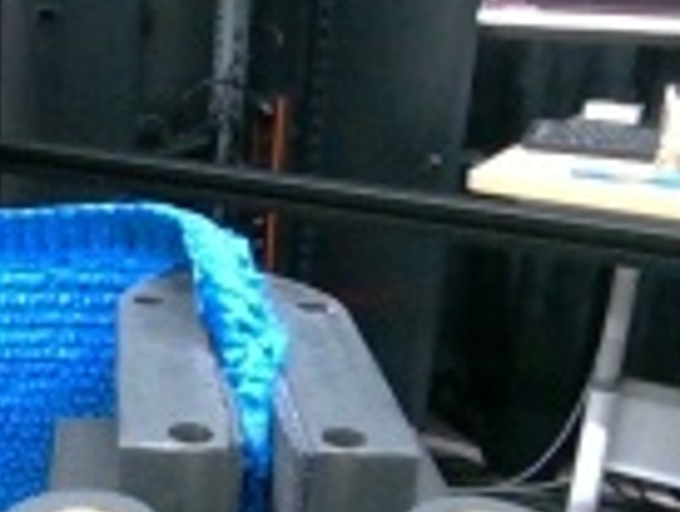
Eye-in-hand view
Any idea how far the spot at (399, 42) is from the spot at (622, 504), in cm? 95.2 cm
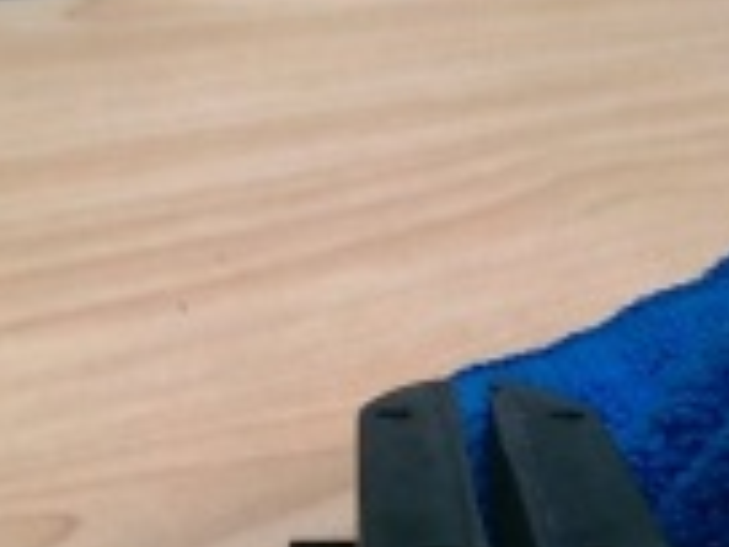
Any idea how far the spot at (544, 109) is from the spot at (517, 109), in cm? 0.8 cm
